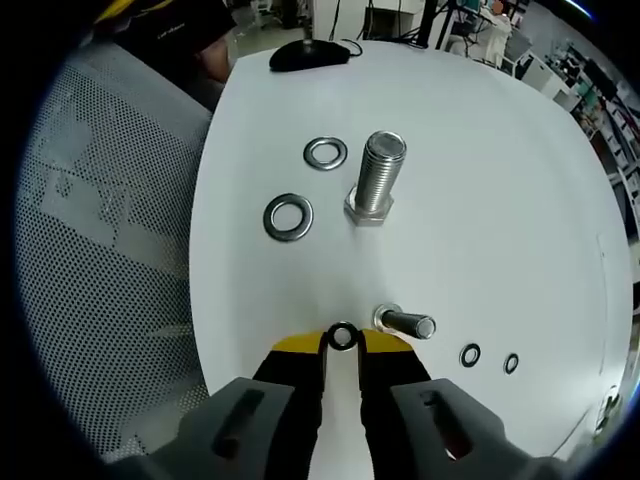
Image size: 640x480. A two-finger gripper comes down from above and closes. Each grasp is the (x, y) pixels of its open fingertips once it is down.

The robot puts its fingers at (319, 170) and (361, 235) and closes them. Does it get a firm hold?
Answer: No

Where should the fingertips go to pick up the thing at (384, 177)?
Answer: [[337, 154], [419, 210]]

